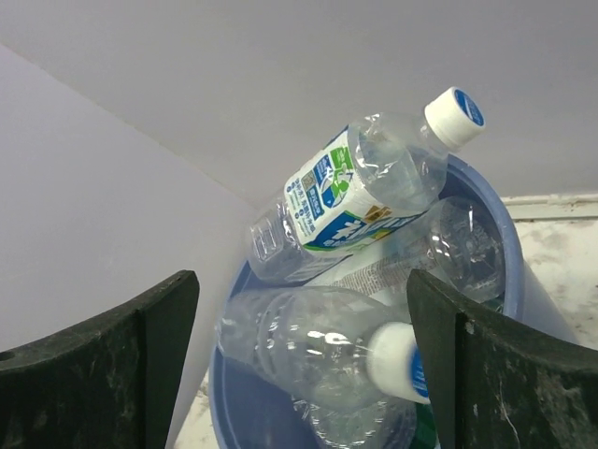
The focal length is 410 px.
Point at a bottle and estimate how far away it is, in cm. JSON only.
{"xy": [369, 182], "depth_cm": 23.0}
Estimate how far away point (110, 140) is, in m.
0.751
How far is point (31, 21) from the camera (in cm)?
57.8
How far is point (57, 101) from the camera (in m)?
0.698
